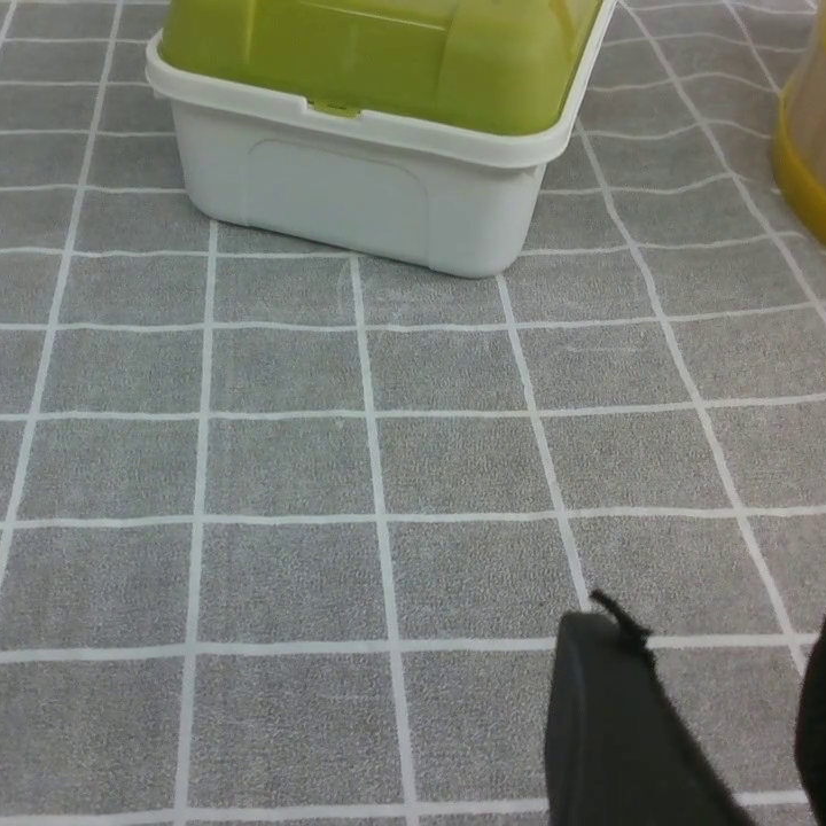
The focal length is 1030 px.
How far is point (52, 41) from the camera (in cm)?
50.3
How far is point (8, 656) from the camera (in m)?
0.246
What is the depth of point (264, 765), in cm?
22.9
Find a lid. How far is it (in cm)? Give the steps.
Location: (465, 64)
Edges: (174, 67), (577, 67)
Size in the image = 577 - 174 = 403 px
Real size ≈ 12.6 cm
Distance from the camera = focal length × real size / size in the image = 1030 × 12.6 / 403 = 32.2 cm
